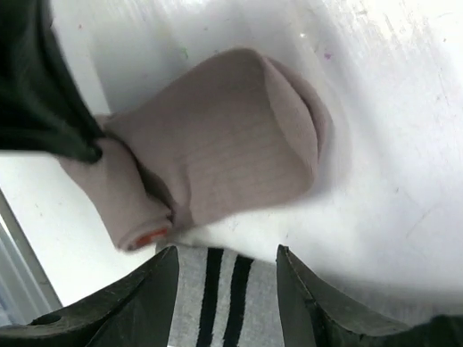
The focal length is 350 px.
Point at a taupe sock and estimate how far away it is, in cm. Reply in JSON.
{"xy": [226, 143], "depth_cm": 19.3}
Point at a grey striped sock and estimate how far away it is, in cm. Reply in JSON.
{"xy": [226, 314], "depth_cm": 22.2}
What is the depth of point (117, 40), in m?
0.213
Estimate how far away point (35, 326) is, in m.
0.070
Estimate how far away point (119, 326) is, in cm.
8.0
